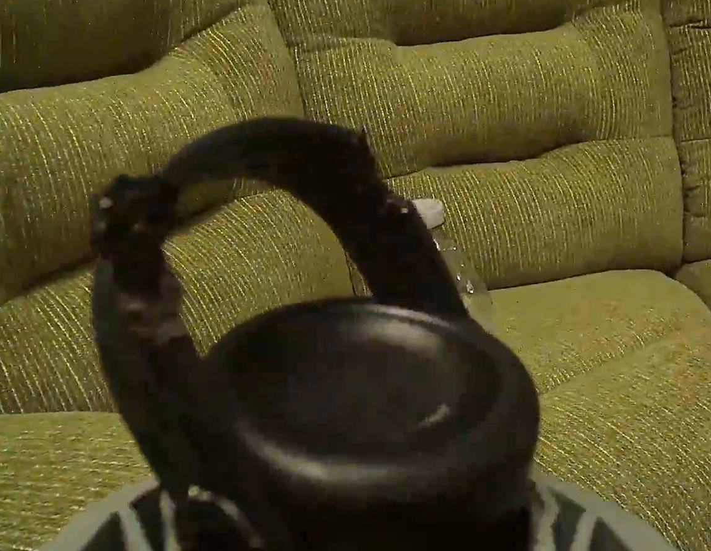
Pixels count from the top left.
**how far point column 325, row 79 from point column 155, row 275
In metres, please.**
~0.85 metres.

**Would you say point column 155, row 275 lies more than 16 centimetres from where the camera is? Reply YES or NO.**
NO.

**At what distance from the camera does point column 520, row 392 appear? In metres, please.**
~0.10 metres.

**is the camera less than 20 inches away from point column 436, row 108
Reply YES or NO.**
NO.

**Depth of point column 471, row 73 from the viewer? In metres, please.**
~0.93 metres.

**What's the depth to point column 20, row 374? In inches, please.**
~21 inches.

